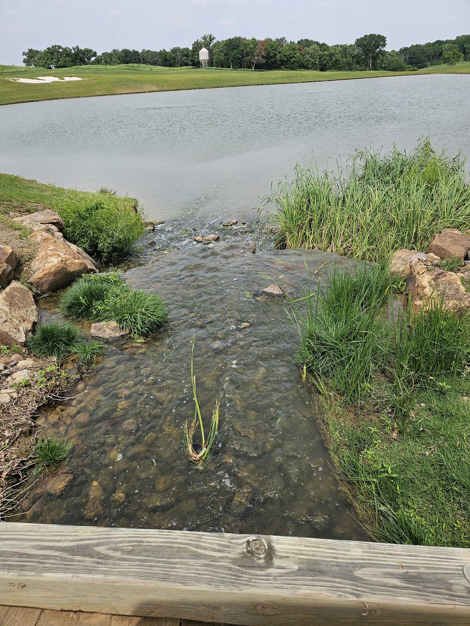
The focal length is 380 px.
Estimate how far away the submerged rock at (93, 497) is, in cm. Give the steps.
Edges: (98, 482), (88, 519)
Physical size ≈ 33.8 cm
Size in the image = √((98 - 88)² + (519 - 482)²) = 38 px
Depth = focal length · physical size / size in the image = 380 · 33.8 / 38 = 338.0 cm
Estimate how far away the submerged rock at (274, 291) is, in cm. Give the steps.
Edges: (262, 289), (284, 294)
Physical size ≈ 38.7 cm
Size in the image = √((284 - 262)² + (294 - 289)²) = 23 px
Depth = focal length · physical size / size in the image = 380 · 38.7 / 23 = 639.4 cm
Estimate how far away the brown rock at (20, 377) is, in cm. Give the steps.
Edges: (7, 381), (31, 373)
Physical size ≈ 30.5 cm
Size in the image = √((31 - 7)² + (381 - 373)²) = 25 px
Depth = focal length · physical size / size in the image = 380 · 30.5 / 25 = 463.6 cm
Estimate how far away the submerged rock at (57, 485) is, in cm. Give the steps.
Edges: (66, 472), (50, 495)
Physical size ≈ 25.3 cm
Size in the image = √((66 - 50)² + (495 - 472)²) = 28 px
Depth = focal length · physical size / size in the image = 380 · 25.3 / 28 = 343.4 cm
